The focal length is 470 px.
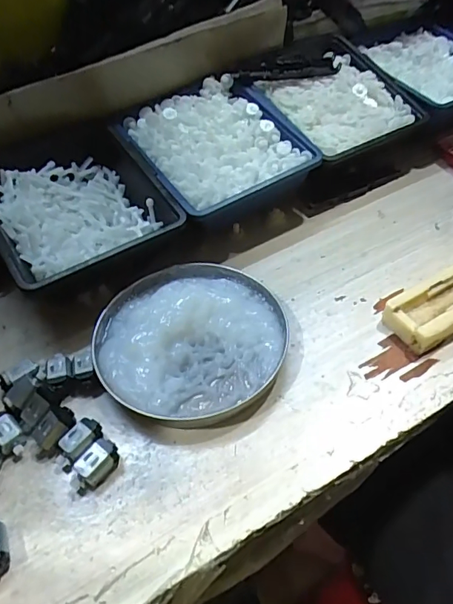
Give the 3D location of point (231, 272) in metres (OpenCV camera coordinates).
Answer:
(0.004, -0.025, 0.401)

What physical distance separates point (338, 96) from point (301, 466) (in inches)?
14.87

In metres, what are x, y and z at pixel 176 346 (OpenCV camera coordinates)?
(-0.038, 0.034, 0.356)

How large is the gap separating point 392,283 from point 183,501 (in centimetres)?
24.6

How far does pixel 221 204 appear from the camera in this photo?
40.9 cm

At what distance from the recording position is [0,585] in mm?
267

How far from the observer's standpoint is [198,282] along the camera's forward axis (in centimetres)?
39.6

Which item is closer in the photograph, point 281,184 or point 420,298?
point 420,298

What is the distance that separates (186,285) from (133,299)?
4.6 cm

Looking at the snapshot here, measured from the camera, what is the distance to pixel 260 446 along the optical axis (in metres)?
0.314

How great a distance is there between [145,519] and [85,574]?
0.042 m

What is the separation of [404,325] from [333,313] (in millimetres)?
56

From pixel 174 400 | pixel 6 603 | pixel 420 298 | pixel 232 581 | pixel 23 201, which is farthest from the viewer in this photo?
pixel 23 201

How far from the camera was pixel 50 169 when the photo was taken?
0.447 meters

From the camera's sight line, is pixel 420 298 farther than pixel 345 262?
No

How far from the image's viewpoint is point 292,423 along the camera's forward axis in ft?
1.068

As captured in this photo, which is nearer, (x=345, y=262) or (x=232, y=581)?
(x=232, y=581)

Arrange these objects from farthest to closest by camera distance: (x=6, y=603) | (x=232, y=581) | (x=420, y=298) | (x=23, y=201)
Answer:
(x=23, y=201), (x=420, y=298), (x=232, y=581), (x=6, y=603)

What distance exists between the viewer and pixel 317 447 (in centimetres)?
31.2

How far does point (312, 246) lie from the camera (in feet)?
1.449

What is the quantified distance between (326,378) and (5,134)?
0.357 m

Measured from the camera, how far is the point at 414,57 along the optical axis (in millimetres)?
556

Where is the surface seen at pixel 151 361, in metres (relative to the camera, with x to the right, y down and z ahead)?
(-0.054, 0.043, 0.341)
